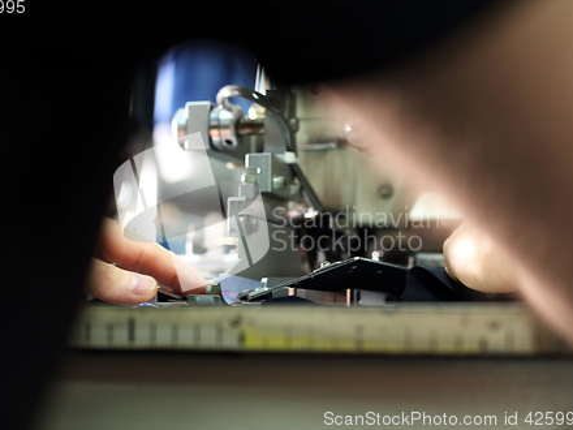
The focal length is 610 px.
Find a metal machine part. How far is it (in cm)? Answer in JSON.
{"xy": [347, 276], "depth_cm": 29.7}
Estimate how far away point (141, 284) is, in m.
0.297
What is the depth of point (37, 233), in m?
0.265
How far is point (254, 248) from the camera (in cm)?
35.6
